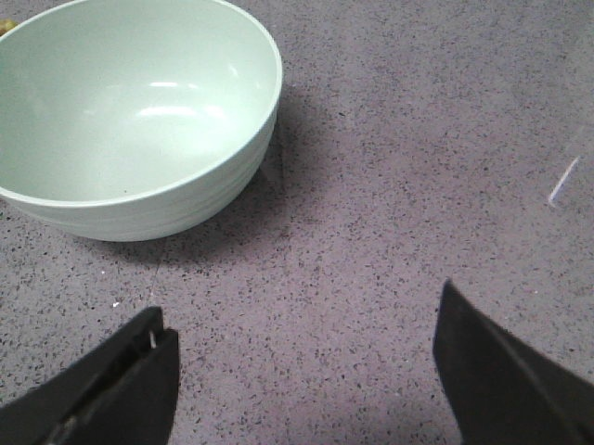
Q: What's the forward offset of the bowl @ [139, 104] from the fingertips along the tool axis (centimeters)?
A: ~27.9 centimeters
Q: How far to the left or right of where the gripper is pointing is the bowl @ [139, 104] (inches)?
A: left 5.1 inches
